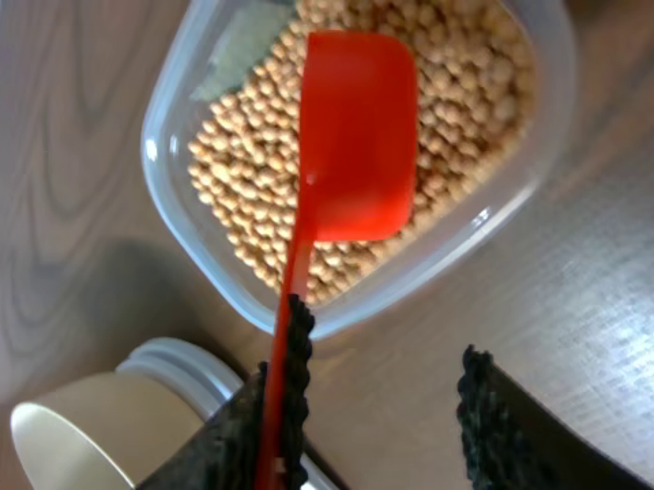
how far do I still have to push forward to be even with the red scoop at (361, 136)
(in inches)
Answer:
2.2in
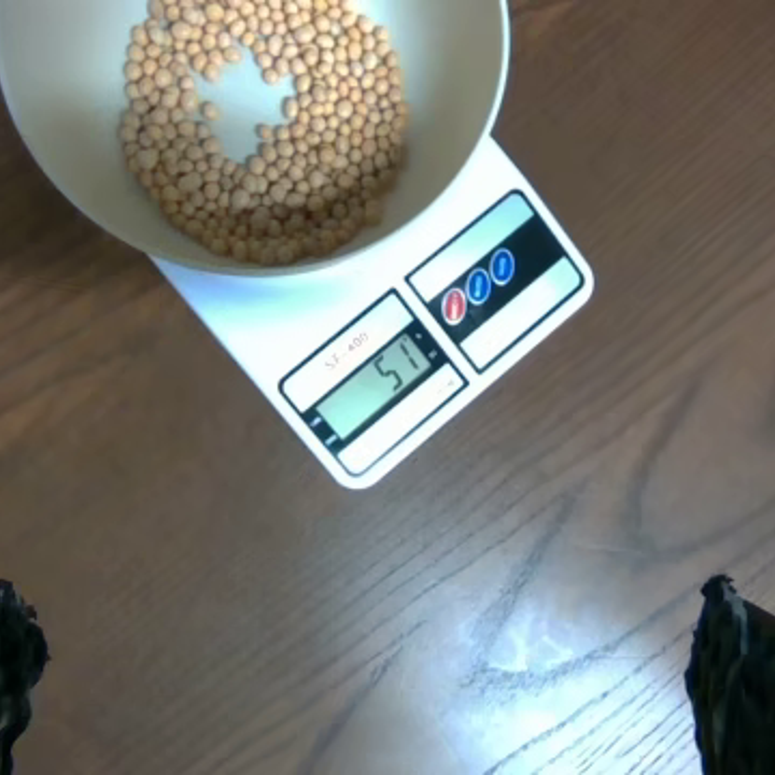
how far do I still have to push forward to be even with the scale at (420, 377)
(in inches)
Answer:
8.3in
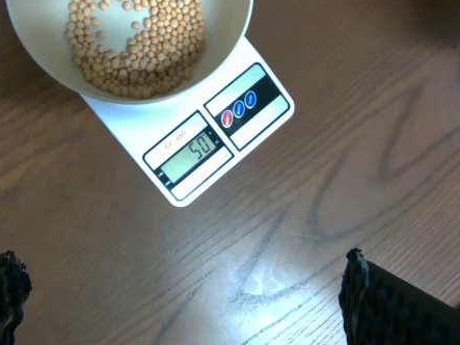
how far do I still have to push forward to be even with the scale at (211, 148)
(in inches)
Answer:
8.4in
